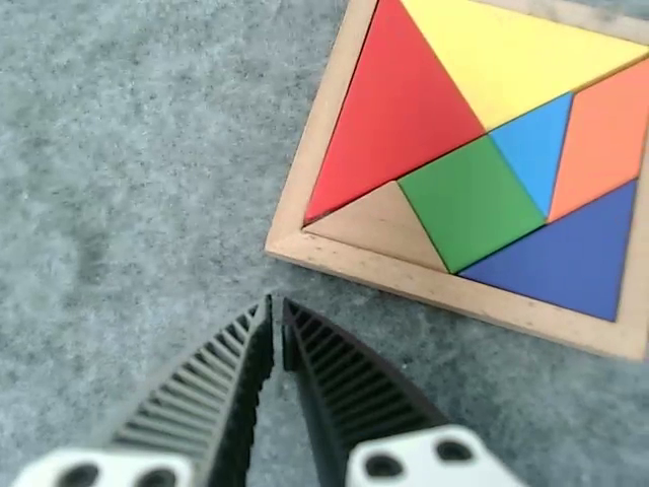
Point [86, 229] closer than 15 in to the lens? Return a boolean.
true
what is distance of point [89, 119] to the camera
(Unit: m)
Maybe 0.169 m.
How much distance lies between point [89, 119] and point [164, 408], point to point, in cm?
12.6 cm or so.
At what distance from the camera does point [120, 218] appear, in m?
I'd say 0.160 m.
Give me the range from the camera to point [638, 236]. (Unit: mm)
Maybe 147 mm.
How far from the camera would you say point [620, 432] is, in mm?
The depth is 141 mm.
